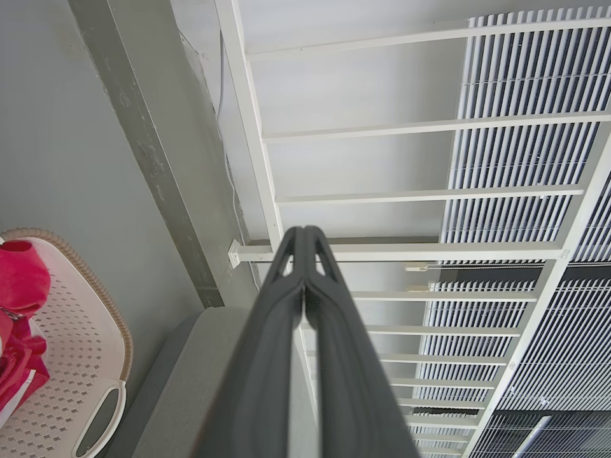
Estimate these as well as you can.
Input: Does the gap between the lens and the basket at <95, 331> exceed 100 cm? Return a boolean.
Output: false
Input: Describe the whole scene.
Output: A dark gripper reaches up from the bottom of a tilted view, in front of a white metal railing and slatted blinds or shutters. A grey wall or floor surface with a ledge runs along the left side. A pale perforated basket with pinkish-red items sits at the lower left.
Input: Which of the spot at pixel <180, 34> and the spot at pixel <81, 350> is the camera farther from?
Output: the spot at pixel <180, 34>
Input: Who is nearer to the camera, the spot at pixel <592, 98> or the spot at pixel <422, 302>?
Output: the spot at pixel <592, 98>
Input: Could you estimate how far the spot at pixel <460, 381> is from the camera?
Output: 131.2 cm
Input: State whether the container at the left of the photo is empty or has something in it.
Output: It has something pinkish-red in it.
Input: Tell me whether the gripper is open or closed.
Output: The gripper looks closed or almost closed, with its fingertips together.
